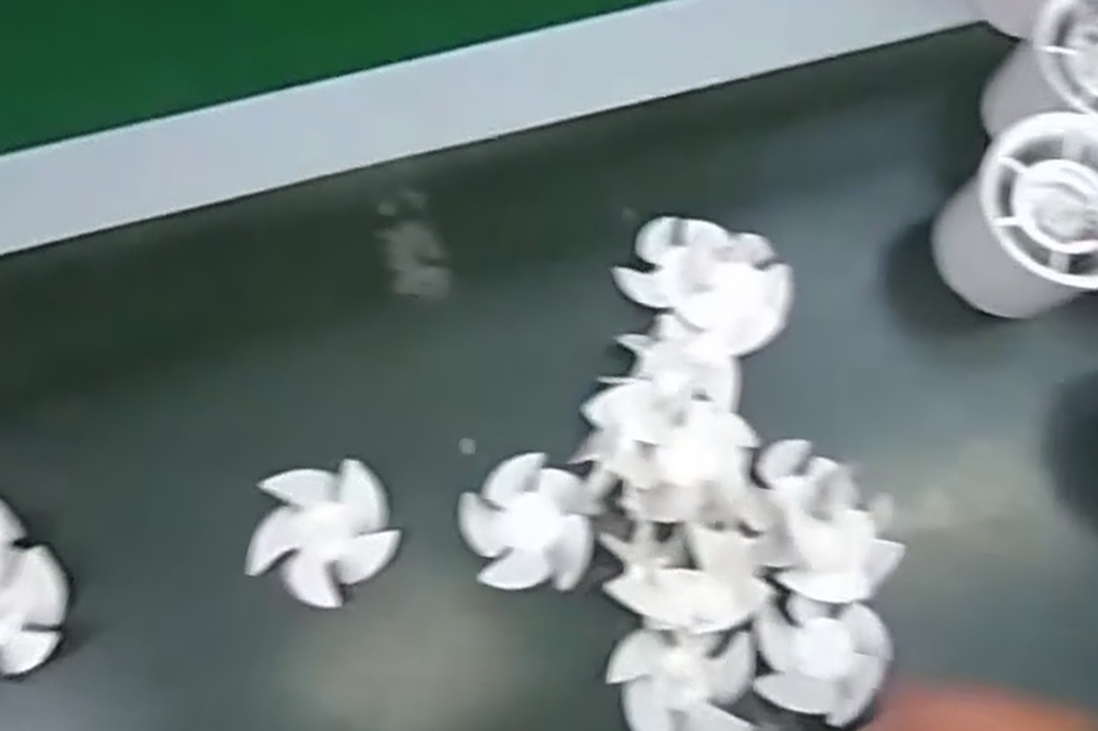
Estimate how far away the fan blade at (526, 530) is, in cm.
33.2
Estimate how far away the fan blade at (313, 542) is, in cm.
32.5
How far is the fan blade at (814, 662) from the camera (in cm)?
32.0
